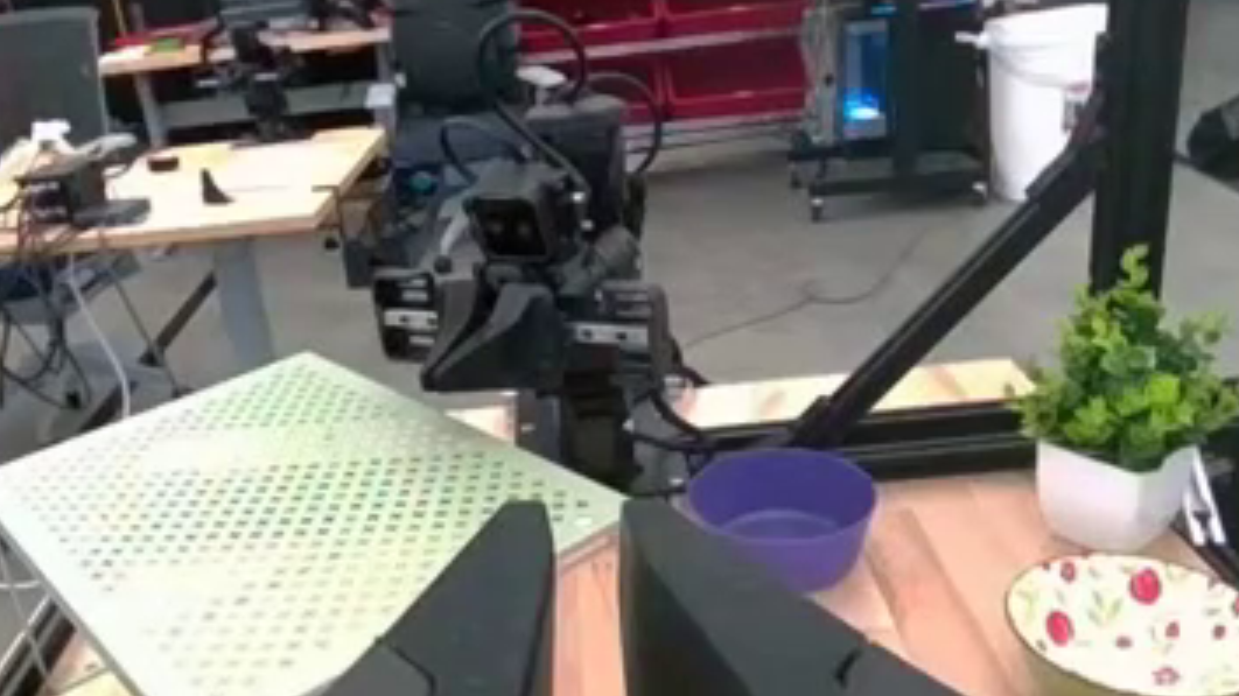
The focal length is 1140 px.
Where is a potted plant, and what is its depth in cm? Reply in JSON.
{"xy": [1121, 410], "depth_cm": 63.9}
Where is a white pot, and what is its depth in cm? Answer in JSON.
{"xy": [1104, 505], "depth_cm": 67.7}
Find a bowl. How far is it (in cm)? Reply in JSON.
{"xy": [1153, 645], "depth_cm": 58.9}
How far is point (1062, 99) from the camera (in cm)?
351.5
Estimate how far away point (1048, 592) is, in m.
0.600
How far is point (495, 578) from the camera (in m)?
0.087
